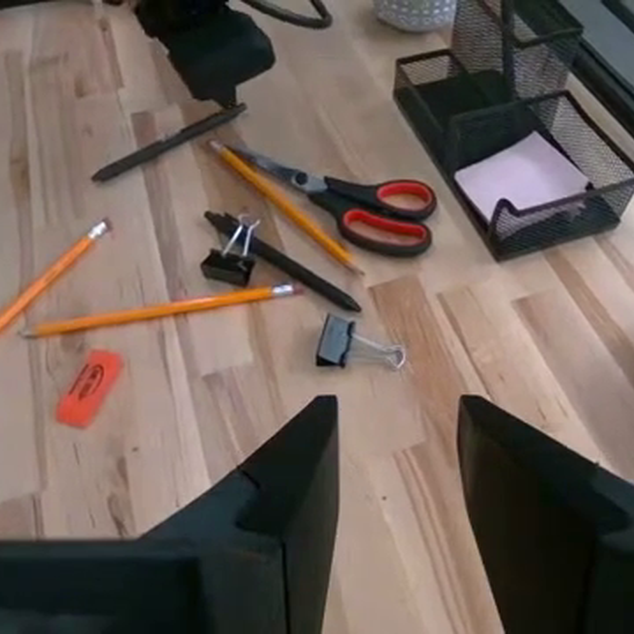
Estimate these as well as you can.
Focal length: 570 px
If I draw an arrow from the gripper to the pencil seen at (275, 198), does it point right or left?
Left.

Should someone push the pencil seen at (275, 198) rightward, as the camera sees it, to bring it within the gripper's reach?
Yes.

